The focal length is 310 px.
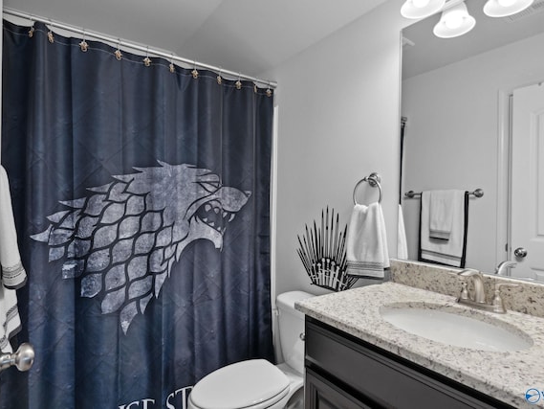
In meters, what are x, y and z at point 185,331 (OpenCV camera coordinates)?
(-0.47, 0.69, 1.70)

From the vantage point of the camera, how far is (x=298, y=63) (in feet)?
6.14

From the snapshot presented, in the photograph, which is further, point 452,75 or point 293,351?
point 293,351

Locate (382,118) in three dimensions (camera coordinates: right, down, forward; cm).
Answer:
(50, -39, 141)

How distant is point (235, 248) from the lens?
1876 millimetres

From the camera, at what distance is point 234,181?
1.89 meters

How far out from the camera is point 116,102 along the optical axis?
153 centimetres

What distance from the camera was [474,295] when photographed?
3.32 feet

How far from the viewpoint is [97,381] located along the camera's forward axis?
1.48 metres

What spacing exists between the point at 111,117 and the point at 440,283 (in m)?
1.61

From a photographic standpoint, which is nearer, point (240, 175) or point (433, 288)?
point (433, 288)

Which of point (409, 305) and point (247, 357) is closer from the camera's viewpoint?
point (409, 305)

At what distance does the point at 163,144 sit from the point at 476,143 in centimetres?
142

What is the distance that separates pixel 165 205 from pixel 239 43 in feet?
3.68

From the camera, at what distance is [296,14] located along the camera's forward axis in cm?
163

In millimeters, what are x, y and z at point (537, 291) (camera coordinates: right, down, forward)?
(802, 262, 929)

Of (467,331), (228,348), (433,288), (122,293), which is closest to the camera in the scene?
(467,331)

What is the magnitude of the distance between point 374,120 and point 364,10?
1.71 feet

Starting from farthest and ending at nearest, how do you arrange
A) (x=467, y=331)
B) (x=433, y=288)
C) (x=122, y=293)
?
(x=122, y=293), (x=433, y=288), (x=467, y=331)

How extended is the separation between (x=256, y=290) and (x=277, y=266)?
0.20m

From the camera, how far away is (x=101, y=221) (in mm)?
1500

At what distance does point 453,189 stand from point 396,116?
0.40m

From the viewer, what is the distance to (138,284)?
1.58 m
